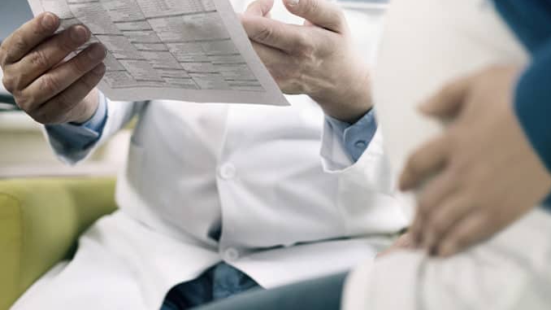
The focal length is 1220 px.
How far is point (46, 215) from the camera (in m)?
1.204
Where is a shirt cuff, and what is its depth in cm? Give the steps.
Pixel: (78, 133)
Edge pixels: (55, 150), (106, 113)
Span in the image = √((106 − 55)² + (150 − 113)²) = 63 px
True span ≈ 6.5 cm
Distance = focal length × true span ÷ span in the image = 1220 × 6.5 ÷ 63 = 125.9 cm
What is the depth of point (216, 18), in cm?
97.6
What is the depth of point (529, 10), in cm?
72.4
